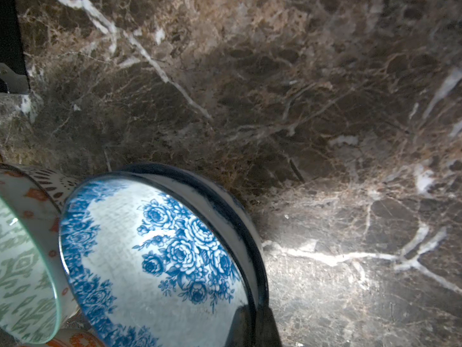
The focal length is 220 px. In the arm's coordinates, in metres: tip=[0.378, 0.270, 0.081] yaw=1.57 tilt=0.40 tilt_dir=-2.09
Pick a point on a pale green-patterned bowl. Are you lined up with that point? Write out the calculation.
Pale green-patterned bowl: at (3, 256)
Going straight down, the gripper lands at: (283, 243)
Gap right in the picture ≈ -0.214 m
Gap up in the picture ≈ -0.019 m
Picture right, in the arm's axes = (cos(yaw), sin(yaw)) = (cos(1.57), sin(1.57)) = (0.001, 1.000)
Picture up, in the arm's axes = (-sin(yaw), cos(yaw)) = (-1.000, 0.001)
Move = gap right × picture right + gap up × picture up = -0.214 × (0.001, 1.000) + (-0.019) × (-1.000, 0.001) = (0.019, -0.214) m
New position = tip + move = (0.378, 0.270) + (0.019, -0.214) = (0.397, 0.056) m
Length of the move = √(0.019² + (-0.214)²) = 0.215 m
Lined up (within 0.02 m)? 0.215 ≥ 0.02, so no
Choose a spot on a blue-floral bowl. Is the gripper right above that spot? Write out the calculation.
Blue-floral bowl: at (150, 242)
Going straight down, the gripper lands at: (283, 243)
Gap right in the picture ≈ -0.088 m
Gap up in the picture ≈ 0.002 m
Picture right, in the arm's axes = (cos(yaw), sin(yaw)) = (cos(1.57), sin(1.57)) = (0.001, 1.000)
Picture up, in the arm's axes = (-sin(yaw), cos(yaw)) = (-1.000, 0.001)
Move = gap right × picture right + gap up × picture up = -0.088 × (0.001, 1.000) + 0.002 × (-1.000, 0.001) = (-0.002, -0.088) m
New position = tip + move = (0.378, 0.270) + (-0.002, -0.088) = (0.376, 0.182) m
Length of the move = √((-0.002)² + (-0.088)²) = 0.088 m
Lined up (within 0.02 m)? 0.088 ≥ 0.02, so no
